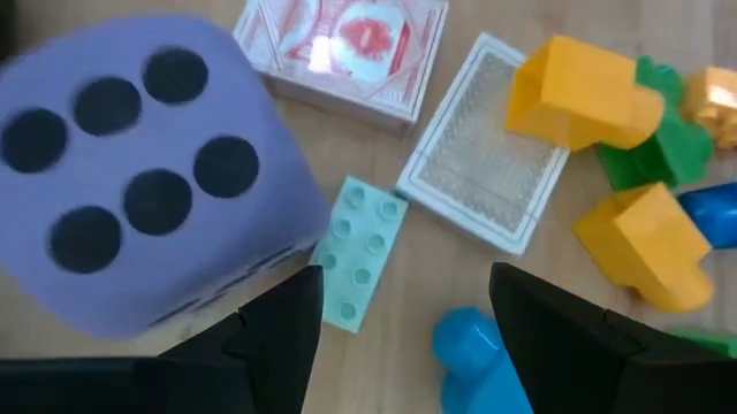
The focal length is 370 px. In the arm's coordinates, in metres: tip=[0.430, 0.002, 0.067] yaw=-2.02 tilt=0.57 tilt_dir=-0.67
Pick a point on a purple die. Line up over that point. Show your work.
Purple die: pixel (165, 199)
Where the gripper would land: (377, 280)
Error right in the picture ≈ -0.065 m
Error up in the picture ≈ 0.018 m
Picture right, in the arm's axes = (cos(yaw), sin(yaw)) = (cos(-2.02), sin(-2.02)) = (-0.434, -0.901)
Picture up, in the arm's axes = (-sin(yaw), cos(yaw)) = (0.901, -0.434)
Move = error right × picture right + error up × picture up = -0.065 × (-0.434, -0.901) + 0.018 × (0.901, -0.434) = (0.044, 0.051) m
Goal = tip + move = (0.430, 0.002) + (0.044, 0.051) = (0.474, 0.053) m
Distance to move = √(0.044² + 0.051²) = 0.067 m
Lined up before moving (within 0.02 m)? 0.067 ≥ 0.02, so no
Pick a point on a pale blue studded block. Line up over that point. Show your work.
Pale blue studded block: pixel (351, 252)
Where the gripper would land: (377, 280)
Error right in the picture ≈ -0.011 m
Error up in the picture ≈ 0.012 m
Picture right, in the arm's axes = (cos(yaw), sin(yaw)) = (cos(-2.02), sin(-2.02)) = (-0.434, -0.901)
Picture up, in the arm's axes = (-sin(yaw), cos(yaw)) = (0.901, -0.434)
Move = error right × picture right + error up × picture up = -0.011 × (-0.434, -0.901) + 0.012 × (0.901, -0.434) = (0.016, 0.005) m
Goal = tip + move = (0.430, 0.002) + (0.016, 0.005) = (0.446, 0.007) m
Distance to move = √(0.016² + 0.005²) = 0.017 m
Lined up before moving (within 0.02 m)? 0.017 < 0.02, so yes
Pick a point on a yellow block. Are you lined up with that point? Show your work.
Yellow block: pixel (643, 240)
Where the gripper would land: (377, 280)
Error right in the picture ≈ 0.113 m
Error up in the picture ≈ 0.017 m
Picture right, in the arm's axes = (cos(yaw), sin(yaw)) = (cos(-2.02), sin(-2.02)) = (-0.434, -0.901)
Picture up, in the arm's axes = (-sin(yaw), cos(yaw)) = (0.901, -0.434)
Move = error right × picture right + error up × picture up = 0.113 × (-0.434, -0.901) + 0.017 × (0.901, -0.434) = (-0.034, -0.109) m
Goal = tip + move = (0.430, 0.002) + (-0.034, -0.109) = (0.396, -0.107) m
Distance to move = √((-0.034)² + (-0.109)²) = 0.114 m
Lined up (within 0.02 m)? 0.114 ≥ 0.02, so no
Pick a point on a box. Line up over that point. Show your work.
Box: pixel (341, 52)
Where the gripper would land: (377, 280)
Error right in the picture ≈ -0.018 m
Error up in the picture ≈ 0.102 m
Picture right, in the arm's axes = (cos(yaw), sin(yaw)) = (cos(-2.02), sin(-2.02)) = (-0.434, -0.901)
Picture up, in the arm's axes = (-sin(yaw), cos(yaw)) = (0.901, -0.434)
Move = error right × picture right + error up × picture up = -0.018 × (-0.434, -0.901) + 0.102 × (0.901, -0.434) = (0.100, -0.028) m
Goal = tip + move = (0.430, 0.002) + (0.100, -0.028) = (0.530, -0.026) m
Distance to move = √(0.100² + (-0.028)²) = 0.104 m
Lined up before moving (within 0.02 m)? 0.104 ≥ 0.02, so no
